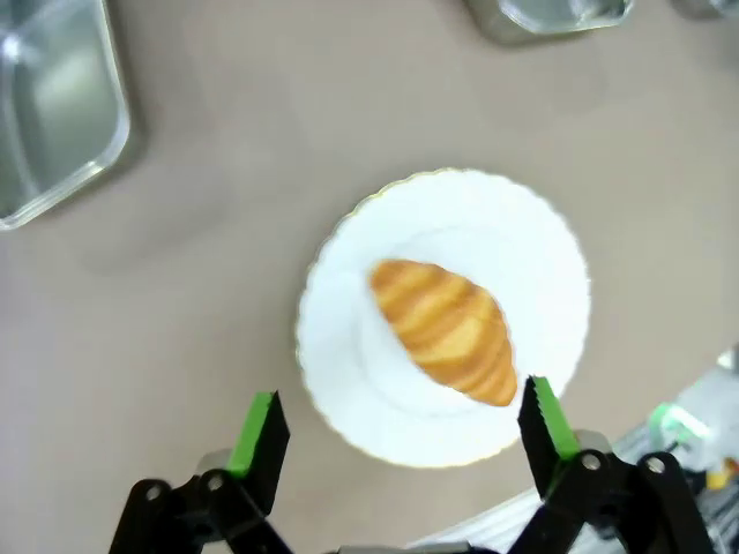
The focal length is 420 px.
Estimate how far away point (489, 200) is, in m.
0.278
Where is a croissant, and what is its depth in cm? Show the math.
Location: (445, 317)
Opposite edges: (415, 362), (487, 291)
Apparent size = √((487 - 415)² + (362 - 291)²) = 101 px
Real size ≈ 6.7 cm
Depth = focal length × real size / apparent size = 420 × 6.7 / 101 = 27.9 cm
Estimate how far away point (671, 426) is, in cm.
52.8
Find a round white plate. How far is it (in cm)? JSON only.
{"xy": [470, 222], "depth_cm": 28.2}
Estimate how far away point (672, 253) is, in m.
0.330
